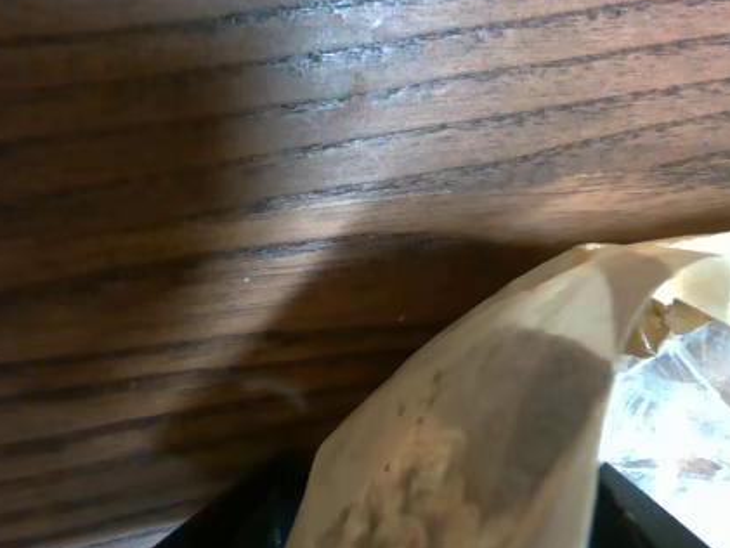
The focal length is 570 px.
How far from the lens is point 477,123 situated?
0.087 metres

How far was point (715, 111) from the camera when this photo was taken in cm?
9.8

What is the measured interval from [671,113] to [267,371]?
0.272ft

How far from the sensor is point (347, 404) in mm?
97

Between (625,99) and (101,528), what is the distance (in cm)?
11.0

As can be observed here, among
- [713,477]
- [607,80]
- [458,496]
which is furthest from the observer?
[713,477]

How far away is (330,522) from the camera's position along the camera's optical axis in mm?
78

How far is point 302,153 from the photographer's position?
3.20 inches

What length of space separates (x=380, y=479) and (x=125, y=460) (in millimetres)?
40

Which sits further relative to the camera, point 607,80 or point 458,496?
point 607,80

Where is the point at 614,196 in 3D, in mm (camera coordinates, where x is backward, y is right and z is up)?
(-98, 45, 14)

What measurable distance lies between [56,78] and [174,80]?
1.3 centimetres

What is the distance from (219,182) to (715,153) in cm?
9.0

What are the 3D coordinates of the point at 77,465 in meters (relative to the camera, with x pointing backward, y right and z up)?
(-0.087, -0.042, -0.028)

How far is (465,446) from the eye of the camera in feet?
0.237

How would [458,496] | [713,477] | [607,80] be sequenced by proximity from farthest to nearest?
1. [713,477]
2. [607,80]
3. [458,496]

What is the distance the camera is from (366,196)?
0.281 ft

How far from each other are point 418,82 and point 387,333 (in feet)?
0.131

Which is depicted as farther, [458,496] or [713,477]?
[713,477]

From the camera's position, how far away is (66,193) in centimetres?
7.6

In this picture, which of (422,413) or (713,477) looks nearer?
(422,413)

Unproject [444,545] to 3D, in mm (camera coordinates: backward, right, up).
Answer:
(-67, 10, -33)

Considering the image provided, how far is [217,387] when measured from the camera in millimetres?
89
